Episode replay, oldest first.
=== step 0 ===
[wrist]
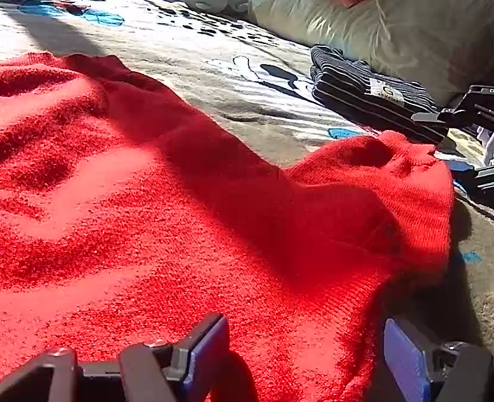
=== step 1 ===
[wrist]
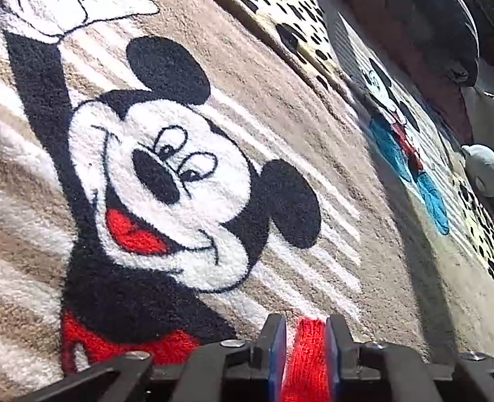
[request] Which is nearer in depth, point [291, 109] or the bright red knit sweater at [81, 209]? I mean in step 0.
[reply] the bright red knit sweater at [81, 209]
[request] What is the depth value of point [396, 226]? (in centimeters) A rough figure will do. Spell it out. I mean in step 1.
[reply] thirty-eight centimetres
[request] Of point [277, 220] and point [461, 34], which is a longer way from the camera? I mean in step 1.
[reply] point [461, 34]
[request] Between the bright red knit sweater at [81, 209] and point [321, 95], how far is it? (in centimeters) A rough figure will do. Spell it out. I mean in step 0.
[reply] forty-one centimetres
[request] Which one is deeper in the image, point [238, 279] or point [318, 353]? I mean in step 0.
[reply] point [238, 279]
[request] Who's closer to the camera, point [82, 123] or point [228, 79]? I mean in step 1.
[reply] point [82, 123]
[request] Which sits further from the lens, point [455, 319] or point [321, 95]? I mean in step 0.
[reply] point [321, 95]
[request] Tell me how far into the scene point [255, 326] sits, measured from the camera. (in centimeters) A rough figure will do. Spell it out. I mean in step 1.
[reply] nineteen centimetres
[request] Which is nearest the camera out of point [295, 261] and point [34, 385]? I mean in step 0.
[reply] point [34, 385]
